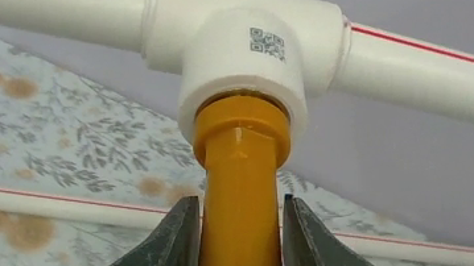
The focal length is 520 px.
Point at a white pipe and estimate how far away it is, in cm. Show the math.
Pixel: (387, 66)
Edge pixels: (437, 112), (453, 50)
Size in pixels = √((453 − 437)² + (112 − 50)²) = 64 px
Physical size ≈ 2.3 cm
Distance from the camera = focal length × physical size ÷ size in pixels = 520 × 2.3 ÷ 64 = 18.7 cm
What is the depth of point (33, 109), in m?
0.635
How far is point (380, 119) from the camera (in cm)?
59.8
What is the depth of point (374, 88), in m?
0.181
